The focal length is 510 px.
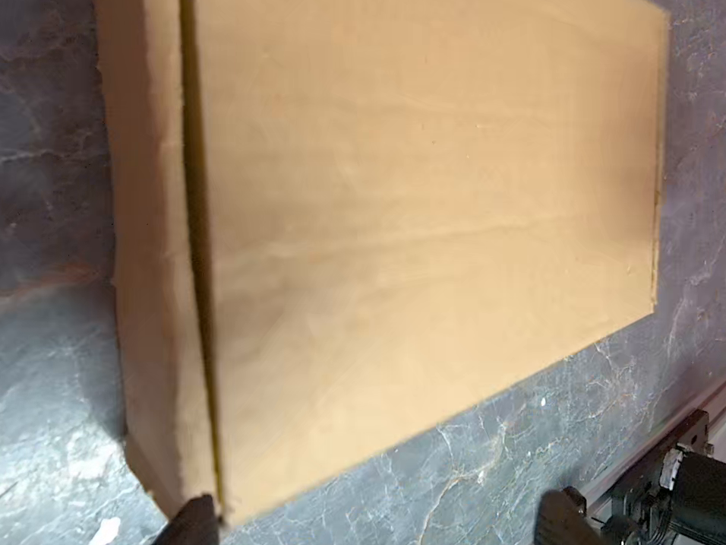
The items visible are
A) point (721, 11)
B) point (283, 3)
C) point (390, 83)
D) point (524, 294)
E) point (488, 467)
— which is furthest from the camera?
point (721, 11)

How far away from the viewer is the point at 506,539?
0.32m

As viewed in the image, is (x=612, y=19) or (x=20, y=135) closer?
(x=20, y=135)

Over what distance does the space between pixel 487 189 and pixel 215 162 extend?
10.2cm

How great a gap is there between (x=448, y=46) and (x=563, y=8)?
0.08 m

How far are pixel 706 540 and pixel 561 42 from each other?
400 mm

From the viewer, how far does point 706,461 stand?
44.3cm

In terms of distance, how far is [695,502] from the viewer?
422mm

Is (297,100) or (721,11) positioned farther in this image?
(721,11)

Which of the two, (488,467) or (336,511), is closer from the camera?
(336,511)

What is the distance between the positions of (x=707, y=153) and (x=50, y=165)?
558mm

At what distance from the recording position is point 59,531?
0.518ft

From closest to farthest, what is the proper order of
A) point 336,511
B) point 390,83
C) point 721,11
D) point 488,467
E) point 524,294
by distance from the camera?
point 390,83 → point 524,294 → point 336,511 → point 488,467 → point 721,11

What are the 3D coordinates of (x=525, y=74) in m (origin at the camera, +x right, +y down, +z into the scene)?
(0.062, -0.072, 0.190)

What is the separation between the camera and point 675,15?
1.343ft

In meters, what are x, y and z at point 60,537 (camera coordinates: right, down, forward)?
(-0.088, 0.071, 0.158)

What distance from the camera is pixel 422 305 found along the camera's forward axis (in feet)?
0.55

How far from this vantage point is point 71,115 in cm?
14.4

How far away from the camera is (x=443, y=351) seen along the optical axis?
0.573 feet

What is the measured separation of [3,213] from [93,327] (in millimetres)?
38

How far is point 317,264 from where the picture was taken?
13.8 cm

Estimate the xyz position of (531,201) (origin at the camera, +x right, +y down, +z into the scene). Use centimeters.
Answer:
(6.7, -2.7, 20.2)

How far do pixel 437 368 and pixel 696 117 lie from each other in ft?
1.43
